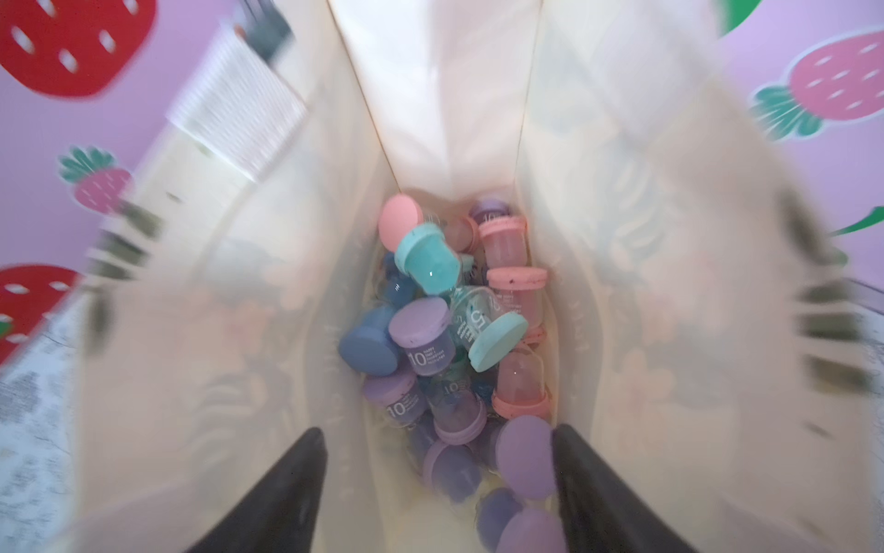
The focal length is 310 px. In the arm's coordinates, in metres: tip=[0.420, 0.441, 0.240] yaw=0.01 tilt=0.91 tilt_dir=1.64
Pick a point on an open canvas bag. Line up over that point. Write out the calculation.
Open canvas bag: pixel (454, 119)
Going straight down, the gripper lands at: (453, 436)
Gap right in the picture ≈ 0.006 m
Gap up in the picture ≈ 0.172 m
Picture right, in the arm's axes = (cos(yaw), sin(yaw)) = (cos(0.01), sin(0.01)) = (1.000, 0.010)
Picture up, in the arm's axes = (-sin(yaw), cos(yaw)) = (-0.010, 1.000)
Move = gap right × picture right + gap up × picture up = 0.006 × (1.000, 0.010) + 0.172 × (-0.010, 1.000) = (0.004, 0.172) m
New position = tip + move = (0.420, 0.441) + (0.004, 0.172) = (0.424, 0.613) m
Length of the move = √(0.004² + 0.172²) = 0.172 m
Lined up before the move (within 0.02 m)? 0.172 ≥ 0.02, so no
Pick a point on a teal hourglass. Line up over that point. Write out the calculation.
Teal hourglass: pixel (426, 261)
Going straight down, the gripper lands at: (453, 436)
Gap right in the picture ≈ -0.016 m
Gap up in the picture ≈ 0.105 m
Picture right, in the arm's axes = (cos(yaw), sin(yaw)) = (cos(0.01), sin(0.01)) = (1.000, 0.010)
Picture up, in the arm's axes = (-sin(yaw), cos(yaw)) = (-0.010, 1.000)
Move = gap right × picture right + gap up × picture up = -0.016 × (1.000, 0.010) + 0.105 × (-0.010, 1.000) = (-0.017, 0.105) m
New position = tip + move = (0.420, 0.441) + (-0.017, 0.105) = (0.403, 0.546) m
Length of the move = √((-0.017)² + 0.105²) = 0.106 m
Lined up before the move (within 0.02 m)? 0.106 ≥ 0.02, so no
